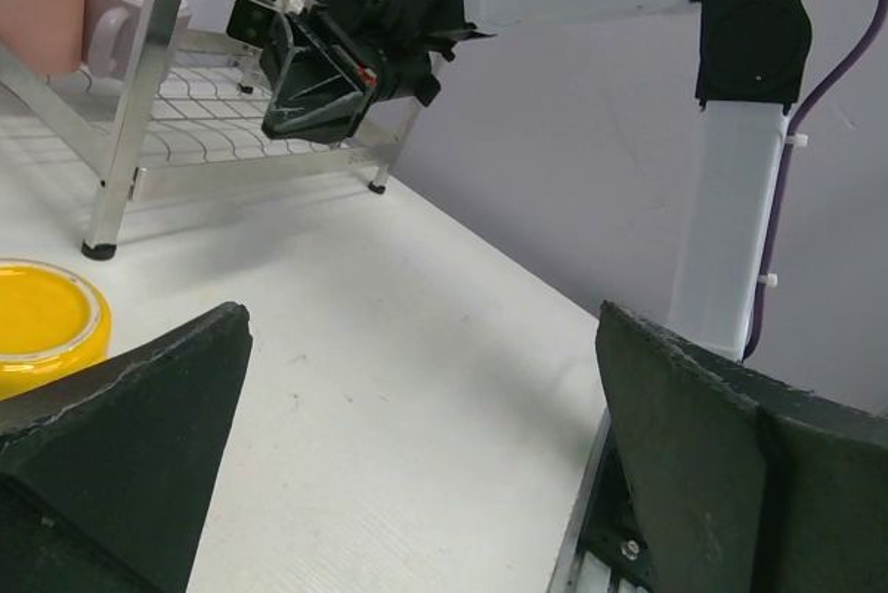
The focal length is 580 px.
Are the gripper fingertips closer than 0.1 metres to the yellow cup? Format: JSON Answer: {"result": false}
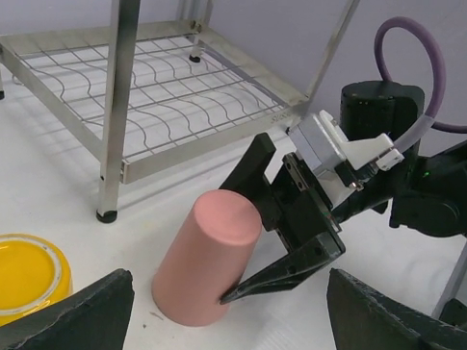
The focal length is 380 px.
Are the gripper fingertips closer than 0.31 metres to the yellow cup? Format: JSON Answer: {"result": true}
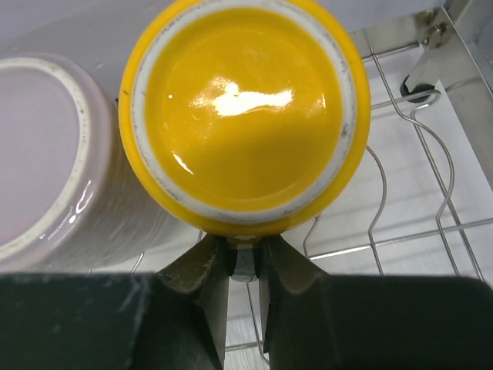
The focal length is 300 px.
Are the gripper fingertips closer than 0.04 metres to the yellow cup? Format: JSON Answer: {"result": false}
